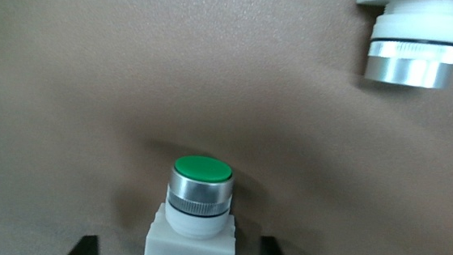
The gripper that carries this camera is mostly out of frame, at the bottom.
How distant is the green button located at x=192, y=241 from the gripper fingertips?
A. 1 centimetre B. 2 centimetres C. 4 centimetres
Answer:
C.
